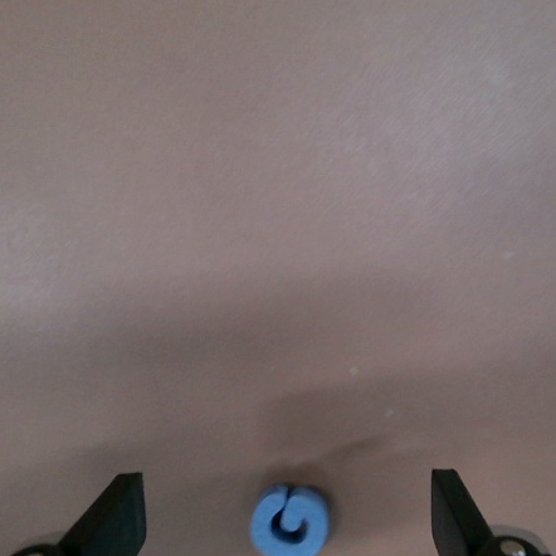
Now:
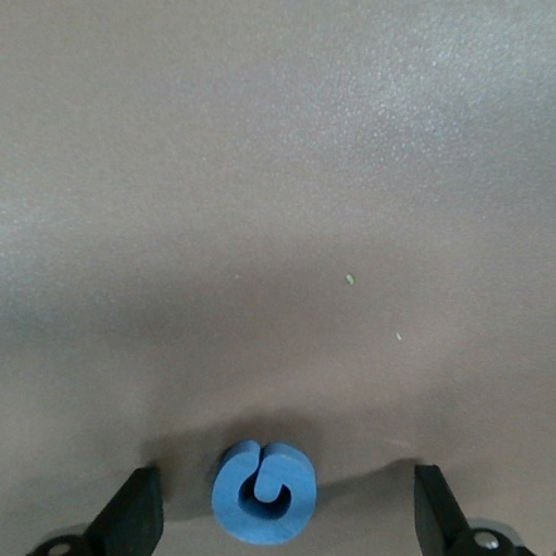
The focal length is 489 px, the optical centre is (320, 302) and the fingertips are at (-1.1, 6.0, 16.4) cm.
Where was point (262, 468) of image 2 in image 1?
[288, 506]
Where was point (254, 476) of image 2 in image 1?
[281, 511]
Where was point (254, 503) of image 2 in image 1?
[281, 532]
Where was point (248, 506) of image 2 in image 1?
[276, 533]
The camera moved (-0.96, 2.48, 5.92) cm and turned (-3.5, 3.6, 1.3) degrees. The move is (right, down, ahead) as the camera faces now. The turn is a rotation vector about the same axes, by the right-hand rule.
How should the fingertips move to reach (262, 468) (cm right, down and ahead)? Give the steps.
Match in image 1: (288, 506)
Lens distortion: small
Corrected for the turn = (288, 506) rotated by (3.5, -3.6, -1.3) degrees = (262, 474)
Shift in y = 474 - 468 = 6 px, too small to triangulate
Depth by eye ≈ 14.0 cm
Right of the camera = (x - centre x) × depth / focal length = (262 - 320) × 14.0 / 489 = -1.7 cm
Down from the camera = (y - centre y) × depth / focal length = (468 - 302) × 14.0 / 489 = 4.8 cm
Offset = (right, down, depth) - fingertips = (-1.7, 4.8, 14.0) - (-1.1, 6.0, 16.4) = (-0.6, -1.2, -2.4) cm
Between the fingers? maybe
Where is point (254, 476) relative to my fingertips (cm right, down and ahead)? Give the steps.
Match in image 1: (281, 511)
Lens distortion: small
Corrected for the turn = (281, 511) rotated by (3.5, -3.6, -1.3) degrees = (256, 479)
Shift in y = 479 - 476 = 3 px, too small to triangulate
Depth by eye ≈ 14.5 cm
Right of the camera = (x - centre x) × depth / focal length = (254 - 320) × 14.5 / 489 = -2.0 cm
Down from the camera = (y - centre y) × depth / focal length = (476 - 302) × 14.5 / 489 = 5.2 cm
Offset = (right, down, depth) - fingertips = (-2.0, 5.2, 14.5) - (-1.1, 6.0, 16.4) = (-0.9, -0.8, -1.9) cm
Between the fingers? maybe
